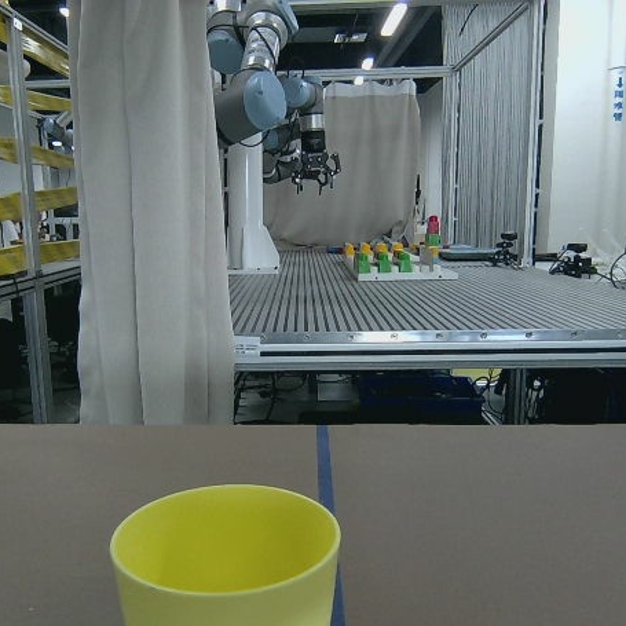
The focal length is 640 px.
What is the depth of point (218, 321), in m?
1.14
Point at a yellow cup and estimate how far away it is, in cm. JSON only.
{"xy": [226, 567], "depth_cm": 25.5}
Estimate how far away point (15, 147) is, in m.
2.22
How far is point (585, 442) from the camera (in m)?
0.54
